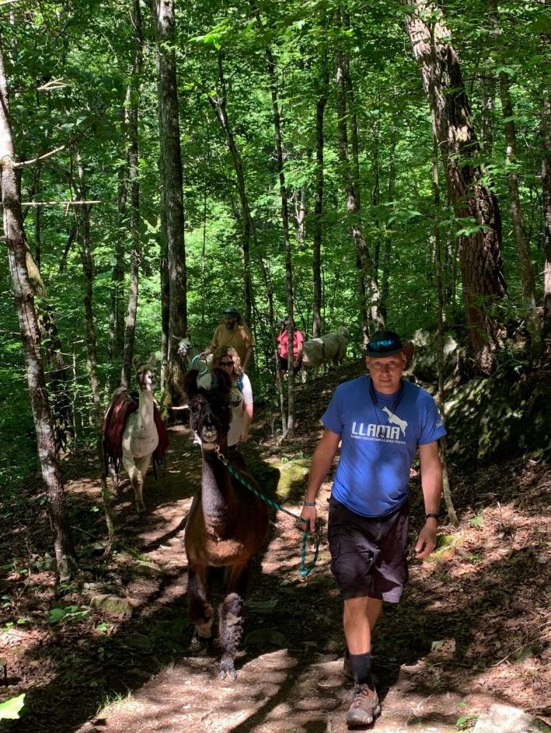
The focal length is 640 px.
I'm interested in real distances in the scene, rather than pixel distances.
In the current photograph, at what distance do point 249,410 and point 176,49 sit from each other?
5.81 m

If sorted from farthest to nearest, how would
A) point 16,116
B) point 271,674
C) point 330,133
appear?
point 330,133, point 16,116, point 271,674

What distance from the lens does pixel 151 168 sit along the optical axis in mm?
18609

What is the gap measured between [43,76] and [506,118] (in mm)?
4916

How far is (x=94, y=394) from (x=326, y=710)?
13.9 ft

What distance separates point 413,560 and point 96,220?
922 centimetres

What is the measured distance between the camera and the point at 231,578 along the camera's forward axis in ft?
17.7

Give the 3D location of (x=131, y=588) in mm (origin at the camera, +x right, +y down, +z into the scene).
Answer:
(-1460, 2258, 6517)

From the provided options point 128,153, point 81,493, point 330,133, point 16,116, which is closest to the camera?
point 16,116

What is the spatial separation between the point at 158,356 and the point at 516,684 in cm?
1098

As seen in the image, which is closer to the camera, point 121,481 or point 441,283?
point 441,283

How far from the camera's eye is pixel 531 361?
26.2 ft

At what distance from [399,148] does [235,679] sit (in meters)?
15.2

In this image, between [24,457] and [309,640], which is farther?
[24,457]

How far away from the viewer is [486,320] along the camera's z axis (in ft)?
27.4

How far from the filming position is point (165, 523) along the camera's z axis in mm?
8389

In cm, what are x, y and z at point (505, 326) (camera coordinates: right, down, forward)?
(315, -55, 864)

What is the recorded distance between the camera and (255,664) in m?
5.16

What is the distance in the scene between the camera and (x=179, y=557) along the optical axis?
743 centimetres

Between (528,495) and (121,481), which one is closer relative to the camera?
(528,495)

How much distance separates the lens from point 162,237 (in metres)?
7.81

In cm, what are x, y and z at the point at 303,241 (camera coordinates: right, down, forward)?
(110, -485, 2476)

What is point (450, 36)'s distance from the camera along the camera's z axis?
682 cm
